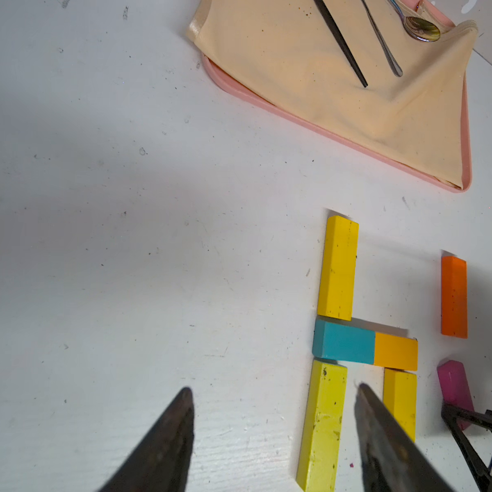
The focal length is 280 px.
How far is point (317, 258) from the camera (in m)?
0.266
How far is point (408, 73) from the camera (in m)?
0.365
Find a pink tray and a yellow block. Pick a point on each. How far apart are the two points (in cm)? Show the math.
Pink tray: at (228, 84), depth ≈ 24.1 cm
Yellow block: at (316, 474), depth ≈ 21.7 cm
Difference in the image plane ≈ 30.8 cm
Depth difference = 24.1 − 21.7 = 2.4 cm
Distance = √(difference in the image plane² + depth difference²) = √(30.8² + 2.4²) = 30.9 cm
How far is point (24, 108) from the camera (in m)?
0.182
